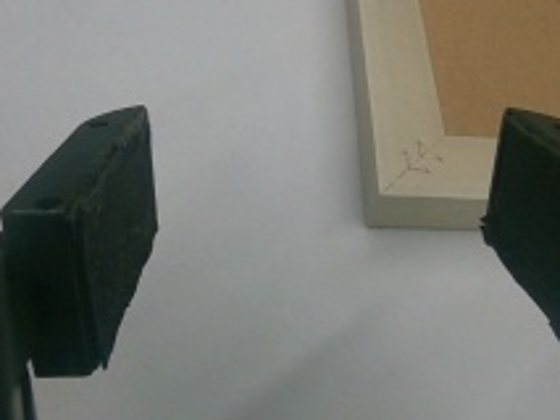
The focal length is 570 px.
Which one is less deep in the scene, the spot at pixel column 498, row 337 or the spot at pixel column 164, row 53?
The spot at pixel column 498, row 337
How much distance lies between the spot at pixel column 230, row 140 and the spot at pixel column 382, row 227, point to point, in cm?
5.8 cm
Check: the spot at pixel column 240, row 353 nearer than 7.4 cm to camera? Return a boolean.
False
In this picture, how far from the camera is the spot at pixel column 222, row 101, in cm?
19.9 cm
